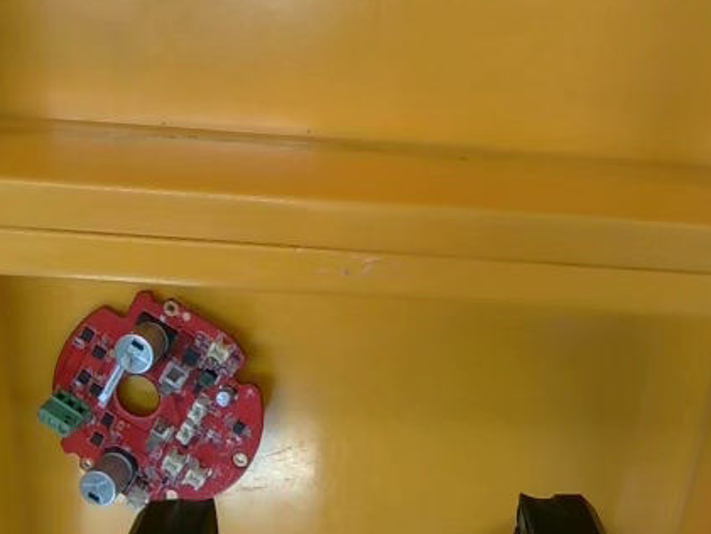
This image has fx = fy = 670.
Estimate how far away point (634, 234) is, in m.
0.194
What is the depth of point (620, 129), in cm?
25.1
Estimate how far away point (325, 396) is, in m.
0.282
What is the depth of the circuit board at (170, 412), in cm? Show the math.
Real span: about 9.0 cm
Edges: (69, 337), (245, 468)
Apparent span = sqrt((245 - 69)^2 + (468 - 337)^2) = 219 px
Distance = focal length * real span / apparent span = 670 * 9.0 / 219 = 27.5 cm
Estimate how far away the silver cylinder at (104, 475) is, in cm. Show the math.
Real span: about 1.4 cm
Edges: (95, 466), (120, 491)
Apparent span = sqrt((120 - 95)^2 + (491 - 466)^2) = 35 px
Distance = focal length * real span / apparent span = 670 * 1.4 / 35 = 26.8 cm
